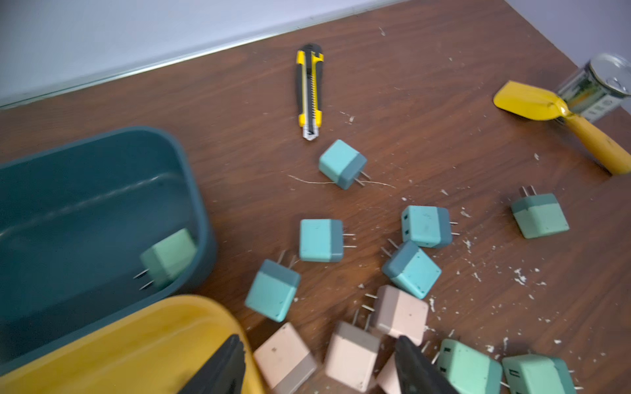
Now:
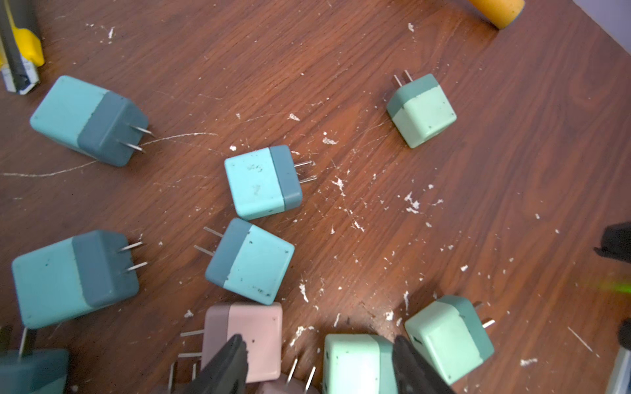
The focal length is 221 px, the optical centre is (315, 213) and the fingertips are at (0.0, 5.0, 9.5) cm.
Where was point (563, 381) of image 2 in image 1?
out of view
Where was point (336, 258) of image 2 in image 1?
[457, 291]
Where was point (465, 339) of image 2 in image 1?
[557, 385]
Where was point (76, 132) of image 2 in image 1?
[341, 169]
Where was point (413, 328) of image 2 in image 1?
[512, 363]
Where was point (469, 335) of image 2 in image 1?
[561, 386]
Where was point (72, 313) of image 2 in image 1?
[320, 258]
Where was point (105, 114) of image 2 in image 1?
[356, 163]
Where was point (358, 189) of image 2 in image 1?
[480, 252]
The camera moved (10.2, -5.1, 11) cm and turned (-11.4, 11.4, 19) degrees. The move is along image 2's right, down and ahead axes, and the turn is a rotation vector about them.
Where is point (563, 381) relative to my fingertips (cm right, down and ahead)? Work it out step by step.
Same point in image 1: out of view, so can't triangulate
Depth by eye: about 19.0 cm
Right of the camera: about 21.5 cm
Down from the camera: about 13.5 cm
From the fingertips = (right, down, depth) - fingertips = (21.5, 13.5, 19.0) - (0.0, 5.0, 9.5) = (21.5, 8.5, 9.5) cm
Between the fingers? no
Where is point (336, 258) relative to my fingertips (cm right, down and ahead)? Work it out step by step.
Same point in image 1: (457, 291)
Lens distortion: small
Corrected for the turn = (457, 291) rotated by (11.4, -11.4, -19) degrees = (407, 203)
Parallax in x = 407 - 336 = 71 px
Pixels from centre = 407 - 315 = 92 px
Depth = (focal length * move right - pixels from centre * move ahead) / parallax = (221 * 10.2 - 92 * 11) / 71 = (2254.2 - 1012) / 71 = 1242.2 / 71 = 17.5 cm
Right of the camera: about 1.6 cm
Down from the camera: about 3.3 cm
From the fingertips = (right, down, depth) - fingertips = (1.6, 3.3, 17.5) - (0.0, 5.0, 9.5) = (1.6, -1.7, 8.0) cm
Between the fingers? no
